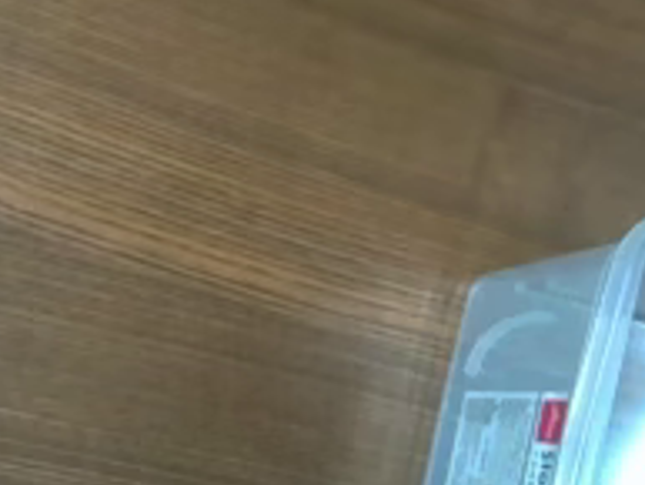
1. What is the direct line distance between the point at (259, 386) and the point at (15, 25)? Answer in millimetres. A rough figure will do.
Approximately 138 millimetres.
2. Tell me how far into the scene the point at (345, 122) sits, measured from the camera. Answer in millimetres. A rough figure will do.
Approximately 371 millimetres.
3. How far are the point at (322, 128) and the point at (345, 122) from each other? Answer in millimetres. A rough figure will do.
Approximately 9 millimetres.
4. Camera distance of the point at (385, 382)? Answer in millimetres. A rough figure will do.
Approximately 369 millimetres.
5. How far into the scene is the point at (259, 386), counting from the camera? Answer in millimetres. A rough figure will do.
Approximately 352 millimetres.
